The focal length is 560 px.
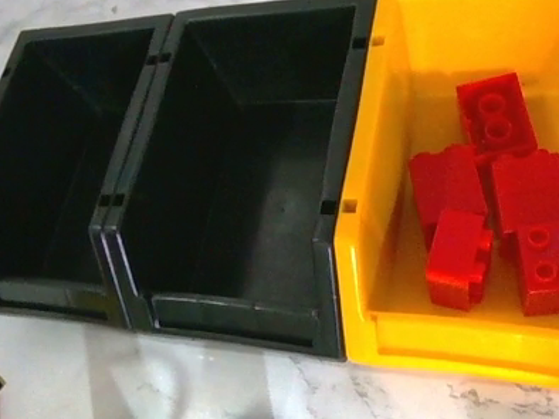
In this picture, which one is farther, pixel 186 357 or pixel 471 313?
pixel 186 357

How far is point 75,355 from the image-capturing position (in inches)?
13.71

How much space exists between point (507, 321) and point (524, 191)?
0.063 meters

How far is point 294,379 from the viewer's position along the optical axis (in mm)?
293

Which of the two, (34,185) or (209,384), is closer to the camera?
(209,384)

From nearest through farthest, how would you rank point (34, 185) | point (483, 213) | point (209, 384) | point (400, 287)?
point (483, 213) → point (400, 287) → point (209, 384) → point (34, 185)

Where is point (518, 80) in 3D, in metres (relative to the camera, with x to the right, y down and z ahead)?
(0.133, -0.071, 0.312)

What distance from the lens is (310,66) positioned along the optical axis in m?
0.338

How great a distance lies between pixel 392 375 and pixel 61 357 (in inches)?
8.28

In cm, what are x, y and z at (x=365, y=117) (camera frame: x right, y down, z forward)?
(3.9, -4.1, 25.5)

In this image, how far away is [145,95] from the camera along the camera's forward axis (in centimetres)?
31.2

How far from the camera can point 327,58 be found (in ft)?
1.078

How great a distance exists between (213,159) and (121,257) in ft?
0.331

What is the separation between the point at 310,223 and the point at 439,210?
0.084 meters

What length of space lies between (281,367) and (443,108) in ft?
0.568

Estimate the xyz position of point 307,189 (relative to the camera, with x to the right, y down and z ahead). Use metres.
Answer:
(0.017, -0.012, 0.340)

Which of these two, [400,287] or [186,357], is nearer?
[400,287]

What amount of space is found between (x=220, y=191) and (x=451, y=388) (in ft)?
0.602

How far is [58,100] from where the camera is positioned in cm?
39.8

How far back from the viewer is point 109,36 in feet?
1.153

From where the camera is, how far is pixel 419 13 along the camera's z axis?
28.4 centimetres

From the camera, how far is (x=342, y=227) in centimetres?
23.4

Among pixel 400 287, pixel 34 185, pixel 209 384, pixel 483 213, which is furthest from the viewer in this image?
pixel 34 185
